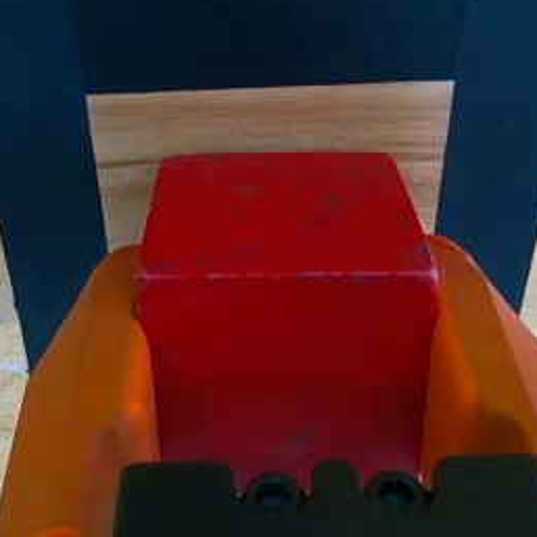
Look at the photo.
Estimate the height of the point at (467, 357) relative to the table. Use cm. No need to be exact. 5 cm
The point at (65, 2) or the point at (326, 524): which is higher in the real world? the point at (326, 524)
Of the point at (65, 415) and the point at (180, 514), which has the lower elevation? the point at (65, 415)
